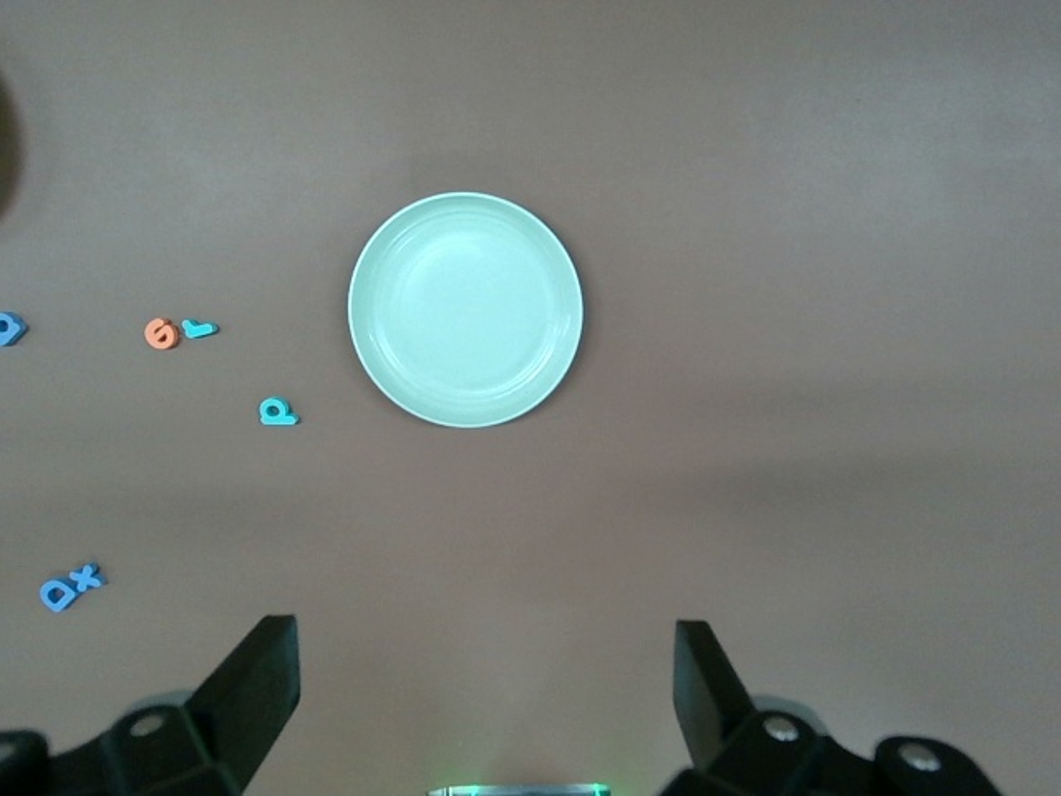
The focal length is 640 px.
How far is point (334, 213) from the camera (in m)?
0.548
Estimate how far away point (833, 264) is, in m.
0.558
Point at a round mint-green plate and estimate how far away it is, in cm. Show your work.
Location: (466, 297)
Edge pixels: (465, 193), (465, 427)
Span in the image = 427 - 193 = 234 px
Physical span: about 19.8 cm
Distance from the camera = focal length * physical span / span in the image = 640 * 19.8 / 234 = 54.2 cm
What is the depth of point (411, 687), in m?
0.655
